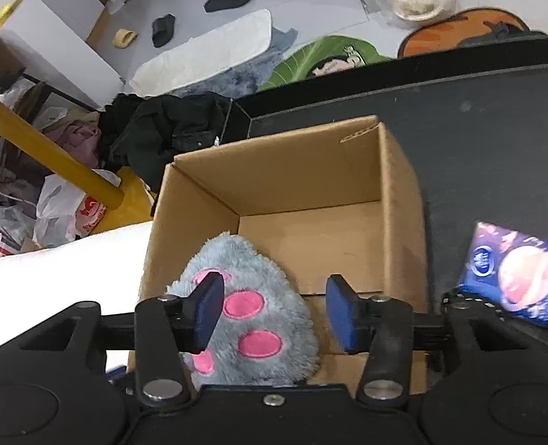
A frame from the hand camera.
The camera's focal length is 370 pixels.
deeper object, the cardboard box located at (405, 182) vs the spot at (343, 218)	The spot at (343, 218)
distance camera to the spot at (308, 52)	107.0 centimeters
